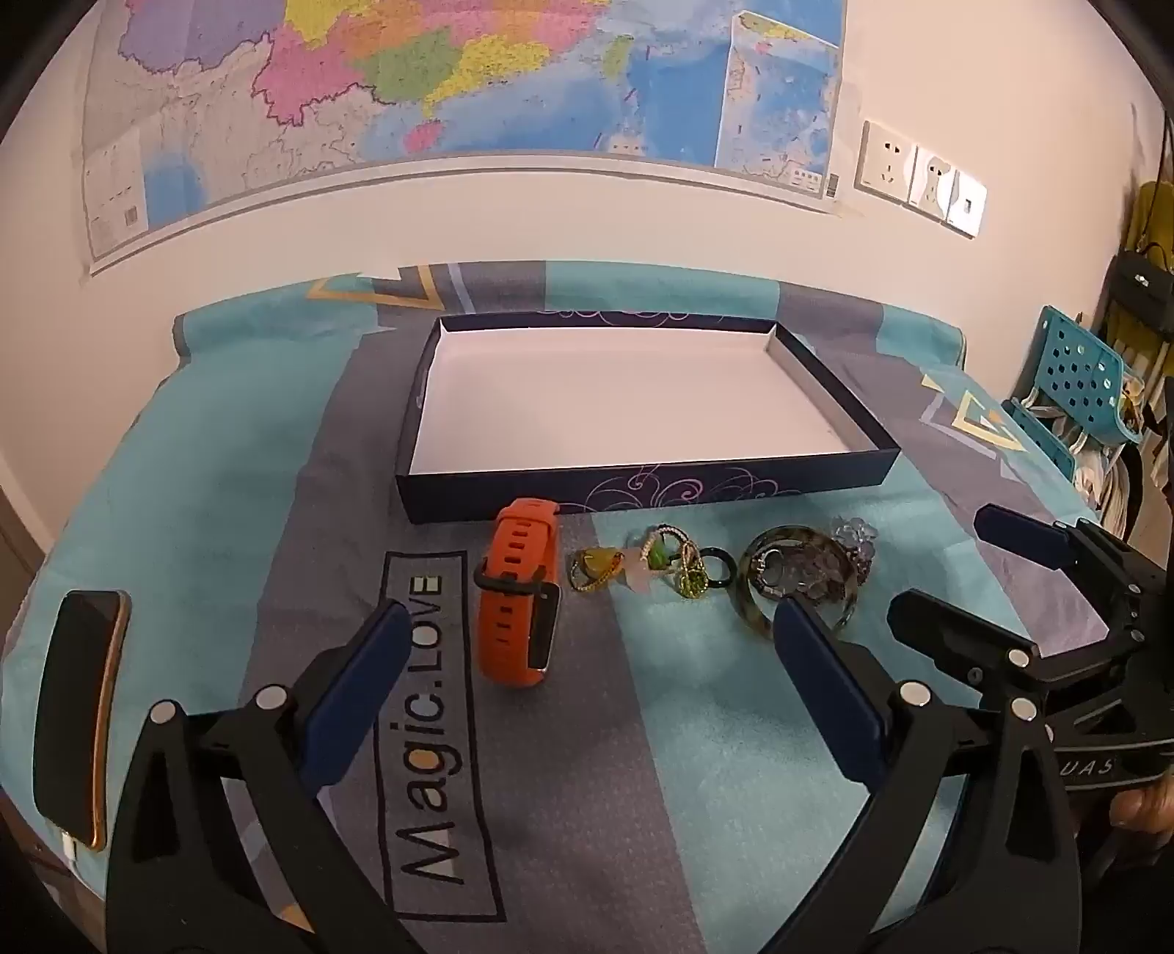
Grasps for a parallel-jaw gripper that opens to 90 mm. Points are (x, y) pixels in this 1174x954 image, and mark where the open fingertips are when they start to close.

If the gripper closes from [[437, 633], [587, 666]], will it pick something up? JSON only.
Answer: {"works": true}

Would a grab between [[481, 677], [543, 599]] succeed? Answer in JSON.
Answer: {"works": false, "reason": "finger_hits_object"}

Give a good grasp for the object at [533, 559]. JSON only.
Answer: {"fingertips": [[464, 589], [591, 613]]}

